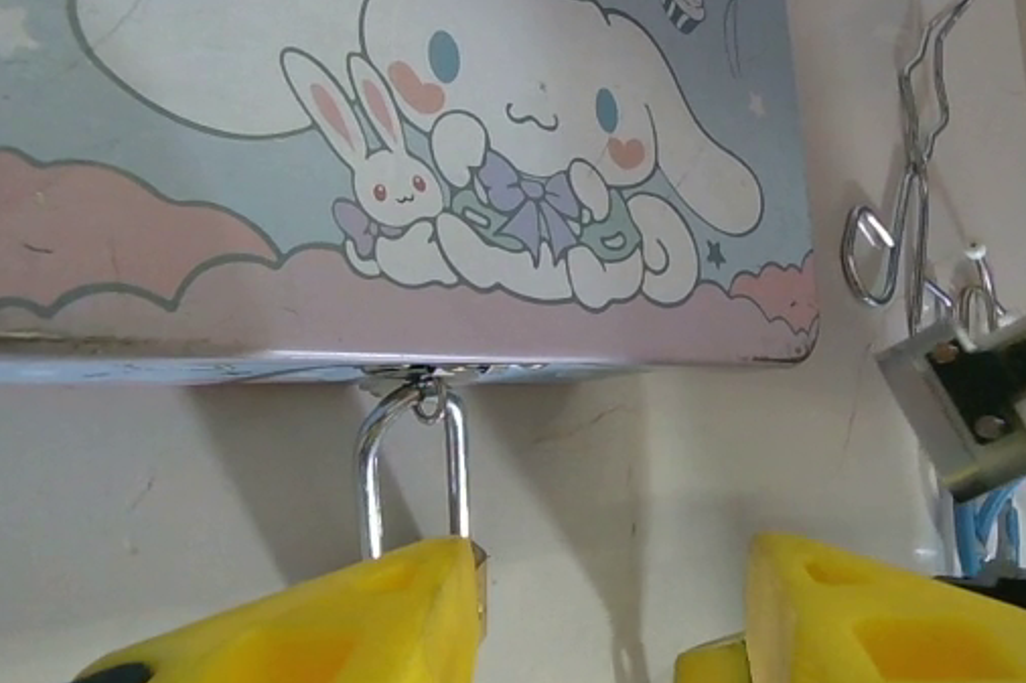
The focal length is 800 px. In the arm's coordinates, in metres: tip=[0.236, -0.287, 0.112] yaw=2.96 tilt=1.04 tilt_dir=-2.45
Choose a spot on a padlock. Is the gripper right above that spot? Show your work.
Padlock: at (426, 396)
Spot straight below the gripper: (251, 548)
Offset right in the image ≈ 0.010 m
Offset up in the image ≈ 0.027 m
Image right, in the arm's axes = (cos(yaw), sin(yaw)) = (cos(2.96), sin(2.96)) = (-0.984, 0.181)
Image up, in the arm's axes = (-sin(yaw), cos(yaw)) = (-0.181, -0.984)
Move = offset right × image right + offset up × image up = 0.010 × (-0.984, 0.181) + 0.027 × (-0.181, -0.984) = (-0.015, -0.025) m
New position = tip + move = (0.236, -0.287) + (-0.015, -0.025) = (0.221, -0.312) m
Distance to move = √((-0.015)² + (-0.025)²) = 0.029 m
Lined up (within 0.02 m)? 0.029 ≥ 0.02, so no
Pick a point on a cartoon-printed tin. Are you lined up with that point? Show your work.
Cartoon-printed tin: at (337, 86)
Spot straight below the gripper: (251, 548)
Offset right in the image ≈ -0.027 m (measured parallel to the ground, though from here the point appears right of the landing spot)
Offset up in the image ≈ 0.063 m
Image right, in the arm's axes = (cos(yaw), sin(yaw)) = (cos(2.96), sin(2.96)) = (-0.984, 0.181)
Image up, in the arm's axes = (-sin(yaw), cos(yaw)) = (-0.181, -0.984)
Move = offset right × image right + offset up × image up = -0.027 × (-0.984, 0.181) + 0.063 × (-0.181, -0.984) = (0.015, -0.067) m
New position = tip + move = (0.236, -0.287) + (0.015, -0.067) = (0.251, -0.354) m
Distance to move = √(0.015² + (-0.067)²) = 0.069 m
Lined up (within 0.02 m)? 0.069 ≥ 0.02, so no
